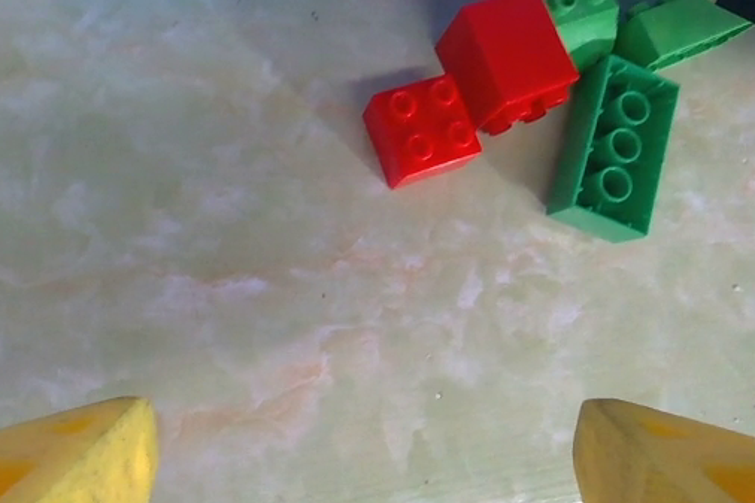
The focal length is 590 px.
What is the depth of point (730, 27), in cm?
22.7
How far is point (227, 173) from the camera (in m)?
0.209
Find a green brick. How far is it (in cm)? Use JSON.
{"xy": [585, 8], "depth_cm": 21.8}
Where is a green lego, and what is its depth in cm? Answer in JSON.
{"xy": [621, 105], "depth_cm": 21.9}
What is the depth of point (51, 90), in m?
0.203
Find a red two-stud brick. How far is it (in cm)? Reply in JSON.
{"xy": [420, 126], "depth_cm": 20.3}
